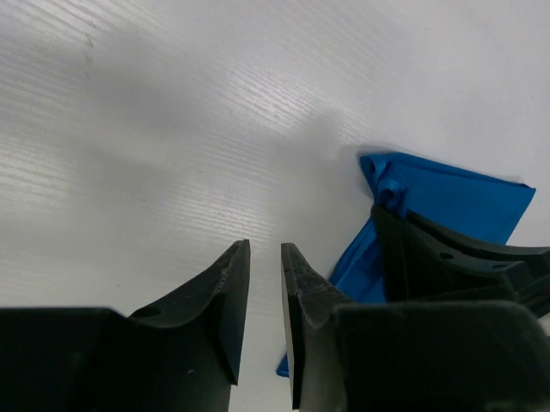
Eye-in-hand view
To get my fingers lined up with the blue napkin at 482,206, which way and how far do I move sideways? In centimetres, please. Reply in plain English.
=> Close to 21.5 centimetres right.
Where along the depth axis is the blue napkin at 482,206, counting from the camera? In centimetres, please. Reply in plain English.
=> Maybe 33.9 centimetres.
